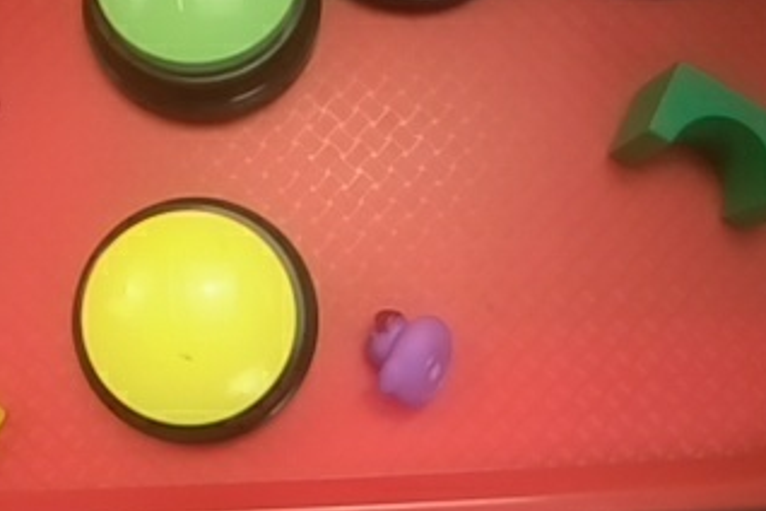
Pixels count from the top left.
> After turning this image 90 degrees to the right, is the yellow button near (193, 309) in the bottom or top half?
top
> An arm moving in from the image's left side grabs the first object it reaches horizontally. Which is it, the yellow button near (193, 309) or the purple toy?
the yellow button
